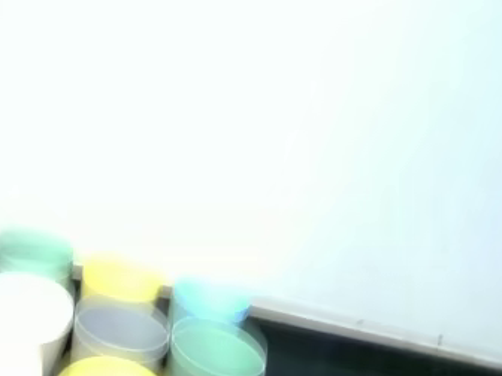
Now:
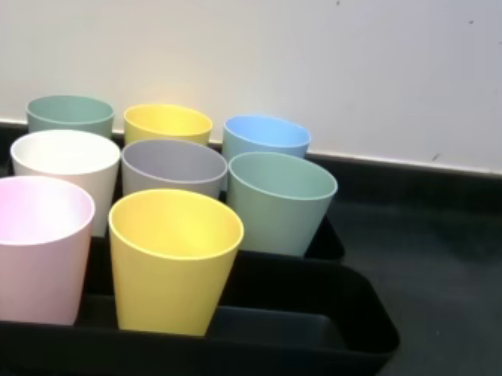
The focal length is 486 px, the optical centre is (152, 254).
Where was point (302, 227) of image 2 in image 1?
out of view
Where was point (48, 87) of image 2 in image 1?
[17, 219]
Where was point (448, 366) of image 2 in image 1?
out of view
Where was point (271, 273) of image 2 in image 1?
out of view
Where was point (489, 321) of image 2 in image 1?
out of view
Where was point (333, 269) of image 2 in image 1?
out of view
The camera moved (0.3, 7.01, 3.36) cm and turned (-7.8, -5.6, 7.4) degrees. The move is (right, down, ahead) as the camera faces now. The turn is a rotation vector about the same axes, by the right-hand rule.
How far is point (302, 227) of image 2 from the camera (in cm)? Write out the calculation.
Same point in image 1: out of view, so can't triangulate
Depth ≈ 32.3 cm
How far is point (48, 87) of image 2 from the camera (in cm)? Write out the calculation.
Same point in image 1: (17, 219)
Lens distortion: small
Corrected for the turn = (17, 219) rotated by (7.8, 5.6, -7.4) degrees = (58, 168)
Shift in y = 168 - 87 = 81 px
Pixels from centre = 168 - 254 = -86 px
Depth = (focal length × move down - pixels from centre × move ahead) / shift = (486 × 7.01 - (-86) × 3.36) / 81 = (3406.86 - (-288.96)) / 81 = 3695.82 / 81 = 45.6 cm
